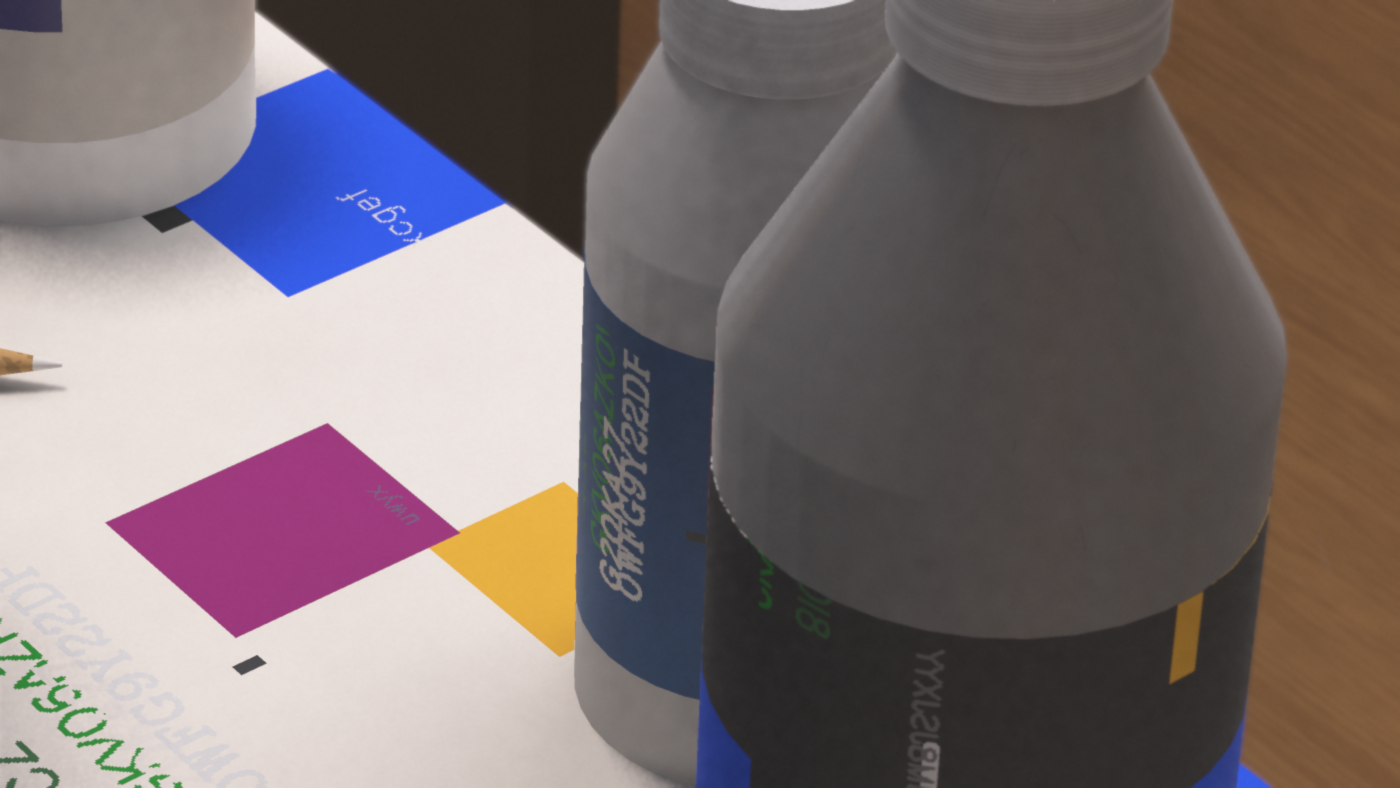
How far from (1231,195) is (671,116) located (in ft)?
5.45

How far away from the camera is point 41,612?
0.77 meters

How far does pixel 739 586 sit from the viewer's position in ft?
2.05

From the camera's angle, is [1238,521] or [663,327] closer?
[1238,521]

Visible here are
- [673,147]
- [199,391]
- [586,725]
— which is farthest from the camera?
[199,391]

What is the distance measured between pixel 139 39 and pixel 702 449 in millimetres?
152

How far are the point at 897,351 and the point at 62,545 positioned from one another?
216 mm

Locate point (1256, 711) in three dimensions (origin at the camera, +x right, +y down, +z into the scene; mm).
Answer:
(204, 116, 2079)

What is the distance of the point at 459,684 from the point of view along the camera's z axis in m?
0.76

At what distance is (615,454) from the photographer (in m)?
0.72

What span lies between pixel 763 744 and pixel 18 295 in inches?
9.01

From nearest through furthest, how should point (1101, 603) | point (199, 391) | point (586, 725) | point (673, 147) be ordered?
point (1101, 603), point (673, 147), point (586, 725), point (199, 391)

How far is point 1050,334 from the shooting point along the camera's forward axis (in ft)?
1.95

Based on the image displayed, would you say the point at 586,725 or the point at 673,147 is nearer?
the point at 673,147

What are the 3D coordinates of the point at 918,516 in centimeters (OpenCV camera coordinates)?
(2.3, 1.3, 60.0)

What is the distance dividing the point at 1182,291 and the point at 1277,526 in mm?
1576

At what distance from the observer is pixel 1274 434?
0.62 m

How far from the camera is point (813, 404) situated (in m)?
0.60

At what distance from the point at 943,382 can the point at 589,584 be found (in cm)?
15.4

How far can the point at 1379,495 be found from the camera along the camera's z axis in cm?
218.4

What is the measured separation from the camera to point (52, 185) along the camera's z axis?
0.84 metres

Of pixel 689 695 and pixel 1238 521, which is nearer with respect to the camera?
pixel 1238 521

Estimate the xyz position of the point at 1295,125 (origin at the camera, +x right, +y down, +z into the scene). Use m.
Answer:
(0.250, -0.113, 2.384)
